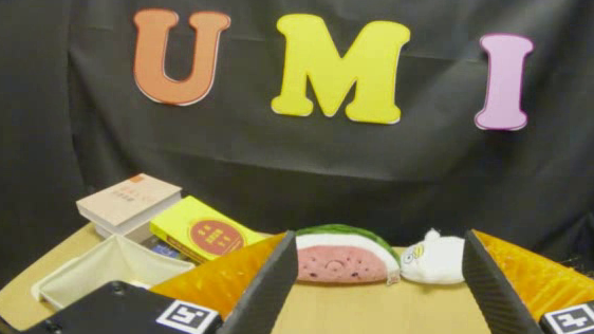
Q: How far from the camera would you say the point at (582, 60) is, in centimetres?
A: 72.0 centimetres.
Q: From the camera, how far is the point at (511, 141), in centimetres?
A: 85.7 centimetres.
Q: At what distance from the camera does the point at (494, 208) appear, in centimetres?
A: 93.6 centimetres.
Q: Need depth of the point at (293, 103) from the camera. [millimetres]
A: 916 millimetres.
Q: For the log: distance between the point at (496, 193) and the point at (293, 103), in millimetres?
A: 683 millimetres.
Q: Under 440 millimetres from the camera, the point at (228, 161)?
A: No.
